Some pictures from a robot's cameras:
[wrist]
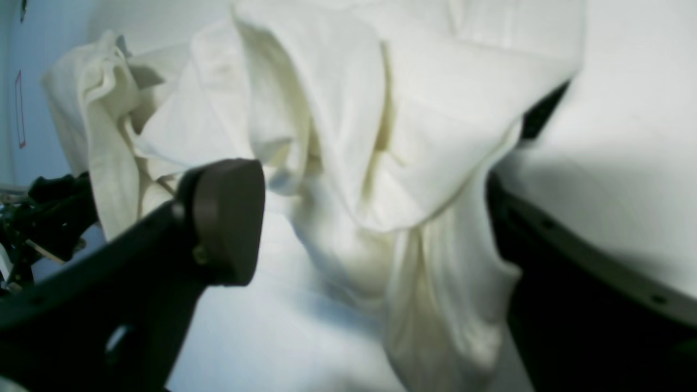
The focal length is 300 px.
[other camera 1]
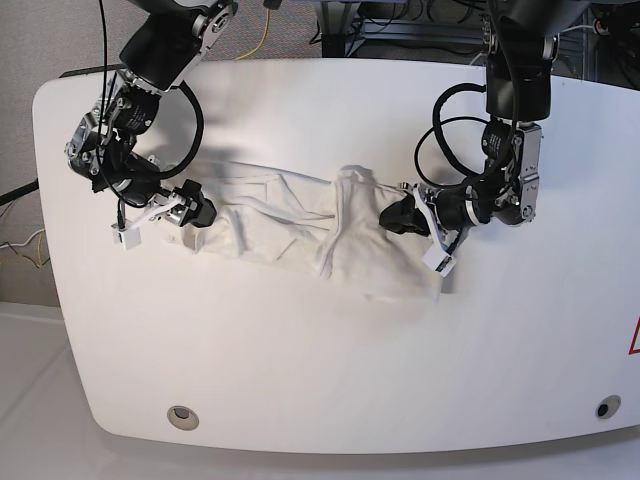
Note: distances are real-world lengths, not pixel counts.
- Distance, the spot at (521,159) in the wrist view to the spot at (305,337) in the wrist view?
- 16.6 cm.
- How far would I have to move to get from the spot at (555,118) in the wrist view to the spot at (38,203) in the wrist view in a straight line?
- 38.9 cm.
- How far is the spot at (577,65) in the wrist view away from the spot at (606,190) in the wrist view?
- 4.8 cm.
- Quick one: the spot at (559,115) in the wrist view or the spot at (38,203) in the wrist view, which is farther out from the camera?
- The spot at (38,203) in the wrist view.
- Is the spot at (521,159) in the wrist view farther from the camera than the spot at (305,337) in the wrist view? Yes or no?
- No.
